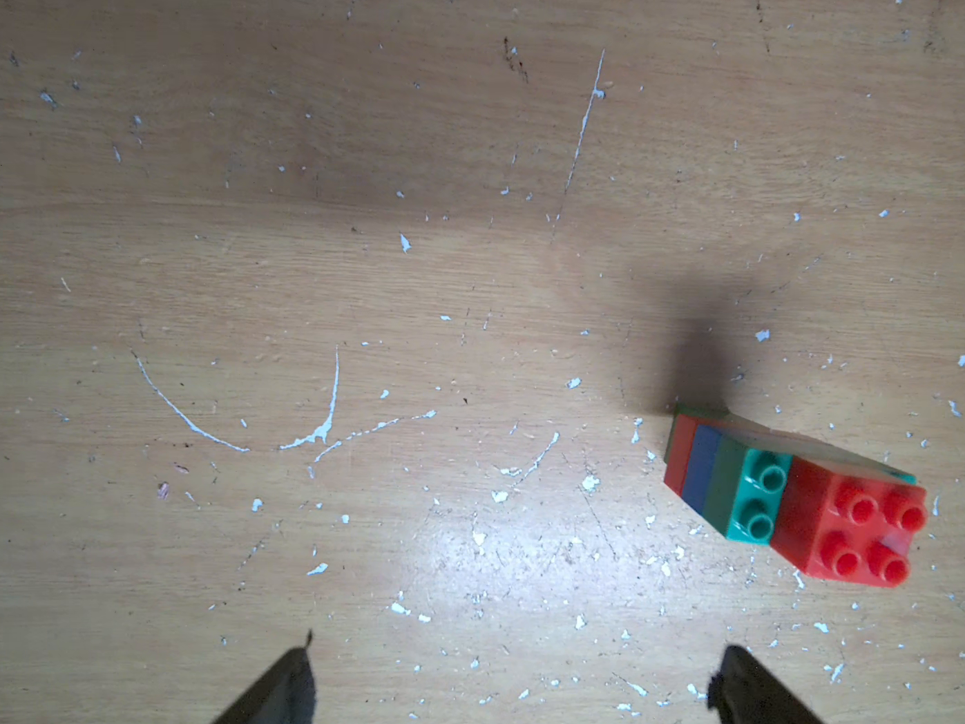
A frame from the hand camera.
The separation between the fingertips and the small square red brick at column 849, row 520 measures 11.4 cm.
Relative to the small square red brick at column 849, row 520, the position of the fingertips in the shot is lower.
